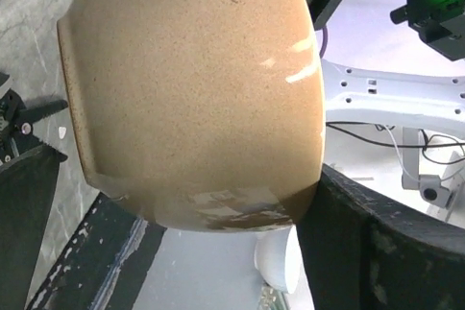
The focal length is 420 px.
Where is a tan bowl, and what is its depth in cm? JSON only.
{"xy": [186, 38], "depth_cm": 10.1}
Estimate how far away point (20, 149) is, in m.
0.293
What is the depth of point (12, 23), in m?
0.297
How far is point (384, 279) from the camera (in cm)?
7.5
